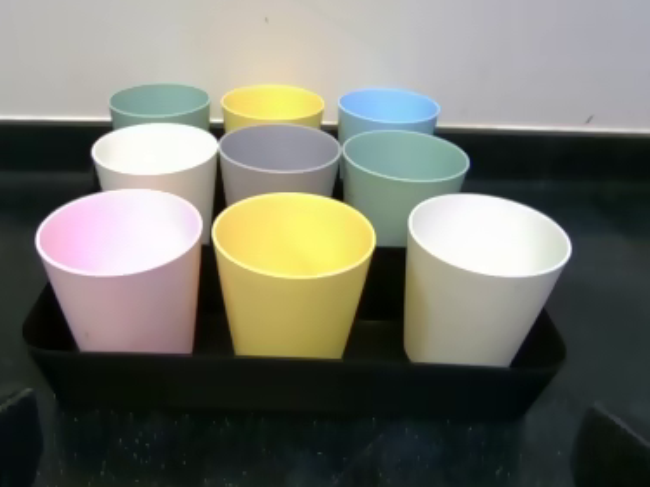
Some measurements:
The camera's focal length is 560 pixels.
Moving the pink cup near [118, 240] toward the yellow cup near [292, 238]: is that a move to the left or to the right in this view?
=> right
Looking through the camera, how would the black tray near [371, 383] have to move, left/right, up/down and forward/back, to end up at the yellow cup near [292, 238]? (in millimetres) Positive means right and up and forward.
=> -36, 68, 32
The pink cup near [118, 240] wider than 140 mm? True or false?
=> false
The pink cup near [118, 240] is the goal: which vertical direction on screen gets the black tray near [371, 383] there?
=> up
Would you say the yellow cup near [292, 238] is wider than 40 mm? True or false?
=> true
